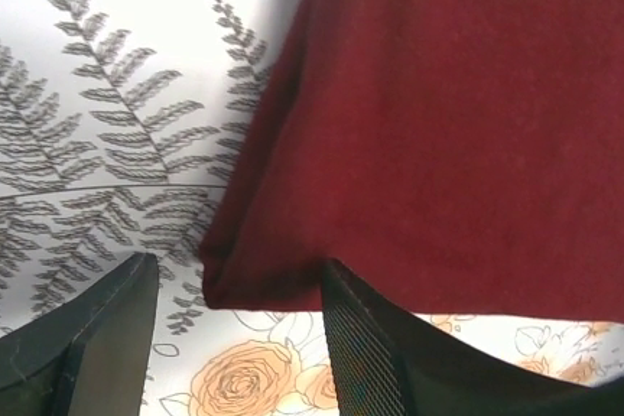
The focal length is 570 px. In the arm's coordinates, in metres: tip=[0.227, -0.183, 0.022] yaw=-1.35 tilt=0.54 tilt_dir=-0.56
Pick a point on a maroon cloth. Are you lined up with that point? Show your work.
Maroon cloth: pixel (483, 127)
Spot straight below the gripper: (233, 270)
Error right in the picture ≈ 0.074 m
Error up in the picture ≈ 0.029 m
Picture right, in the arm's axes = (cos(yaw), sin(yaw)) = (cos(-1.35), sin(-1.35)) = (0.219, -0.976)
Picture up, in the arm's axes = (-sin(yaw), cos(yaw)) = (0.976, 0.219)
Move = error right × picture right + error up × picture up = 0.074 × (0.219, -0.976) + 0.029 × (0.976, 0.219) = (0.045, -0.066) m
Target = tip + move = (0.227, -0.183) + (0.045, -0.066) = (0.272, -0.249) m
Length of the move = √(0.045² + (-0.066)²) = 0.080 m
Lined up (within 0.02 m)? 0.080 ≥ 0.02, so no
